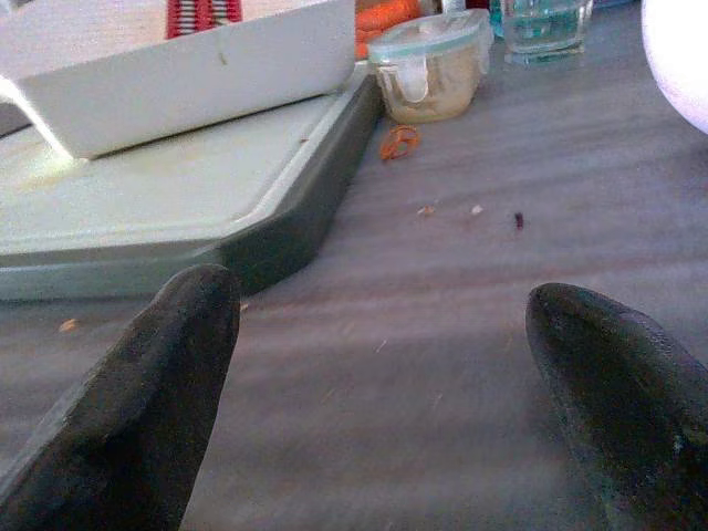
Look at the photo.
> Compute the depth of point (342,180) in camera coordinates. Answer in mm. Answer in JSON.
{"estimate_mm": 200}
> From where the camera is, is point (562,38) the more distant one compared to point (581,438)? Answer in JSON.
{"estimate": true}
> Camera-to-point (71,284) range (mm)? Answer in JSON.
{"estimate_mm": 172}
> Could you estimate how far point (252,124) is from the camera (mm)? Answer in JSON.
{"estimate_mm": 256}
> Distance of point (306,186) from the lens (mm)? Answer in JSON.
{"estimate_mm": 167}
> Estimate how far point (342,180) lies from point (252,124) in the physical scene. Answer in mm. Answer in JSON.
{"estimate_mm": 88}
> Is point (584,185) less than 310 mm out from the lens? Answer in JSON.
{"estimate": true}
